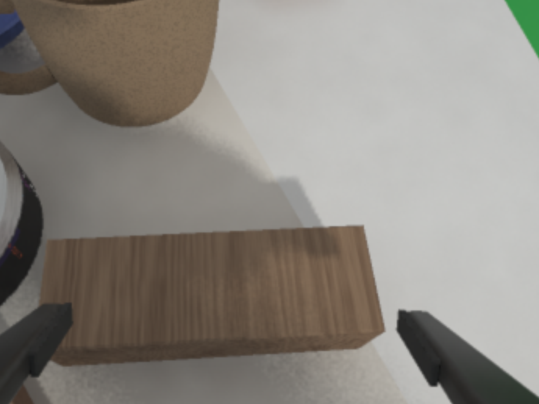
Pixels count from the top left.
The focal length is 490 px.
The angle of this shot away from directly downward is 26°.
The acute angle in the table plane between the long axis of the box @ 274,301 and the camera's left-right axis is 6°.
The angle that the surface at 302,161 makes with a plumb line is 90°.
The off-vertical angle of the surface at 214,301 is 90°.
